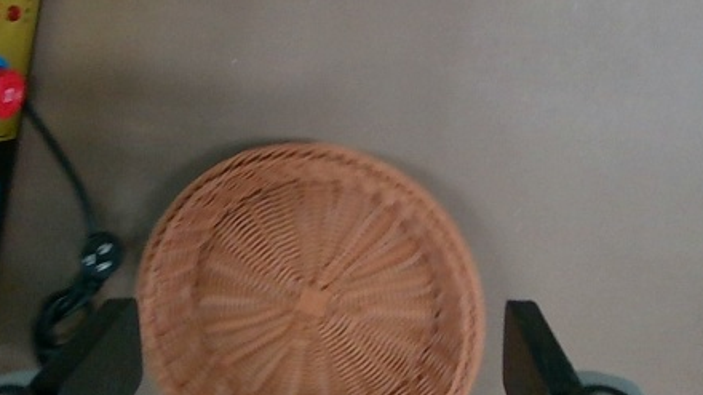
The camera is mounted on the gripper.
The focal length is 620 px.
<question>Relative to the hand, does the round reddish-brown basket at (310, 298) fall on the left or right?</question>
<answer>left</answer>
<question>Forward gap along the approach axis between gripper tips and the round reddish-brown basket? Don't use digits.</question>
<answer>fourteen inches</answer>
